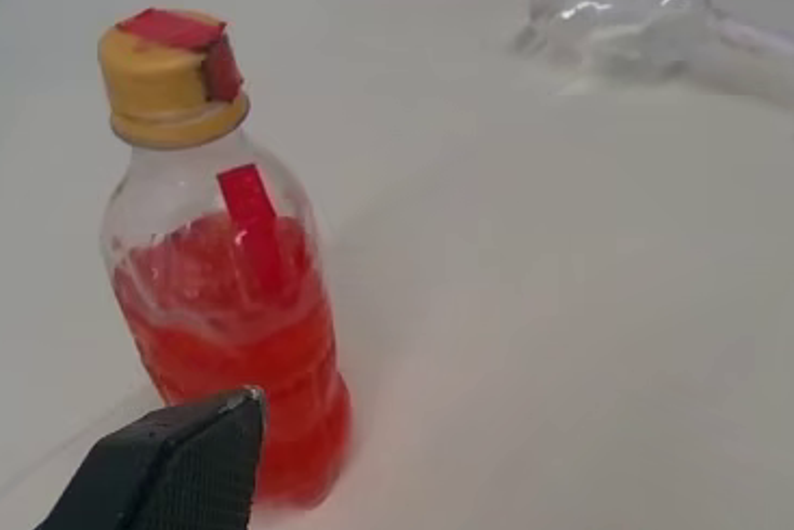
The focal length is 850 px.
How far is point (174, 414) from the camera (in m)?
0.092
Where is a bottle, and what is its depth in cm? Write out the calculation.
Pixel: (210, 256)
Endpoints: (113, 282), (314, 240)
Size in the image = sqrt((314 - 113)**2 + (282 - 240)**2) = 205 px
Physical size ~ 5.4 cm
Depth = focal length * physical size / size in the image = 850 * 5.4 / 205 = 22.4 cm
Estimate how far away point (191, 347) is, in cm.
22.3
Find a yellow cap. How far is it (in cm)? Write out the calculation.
Pixel: (167, 104)
Endpoints: (106, 91), (235, 65)
Size in the image = sqrt((235 - 106)**2 + (91 - 65)**2) = 132 px
Physical size ~ 2.7 cm
Depth = focal length * physical size / size in the image = 850 * 2.7 / 132 = 17.4 cm
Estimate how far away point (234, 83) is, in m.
0.185
